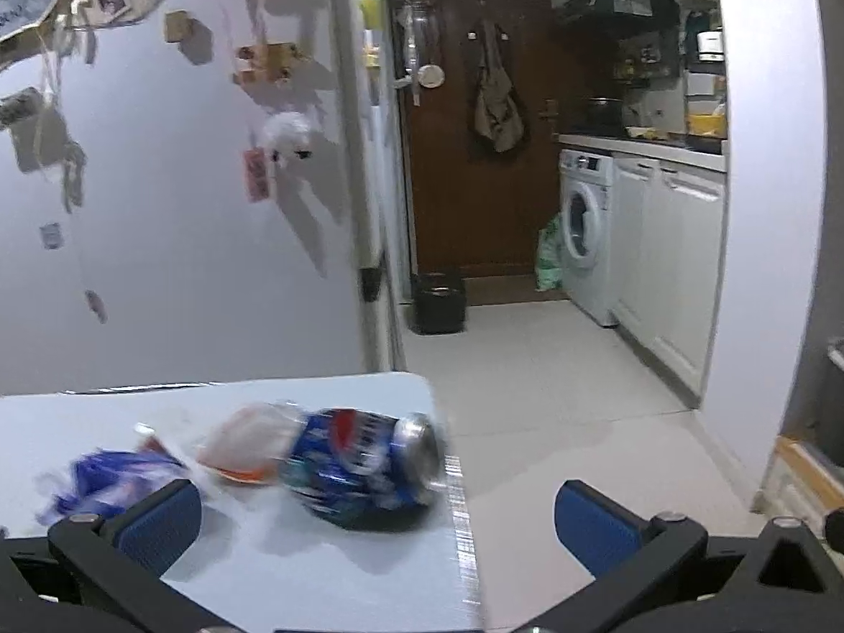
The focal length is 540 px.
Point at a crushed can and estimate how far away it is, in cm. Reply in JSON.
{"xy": [362, 469], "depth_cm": 35.5}
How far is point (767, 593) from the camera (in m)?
0.06
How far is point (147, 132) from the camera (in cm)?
93.5
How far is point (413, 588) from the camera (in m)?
0.30
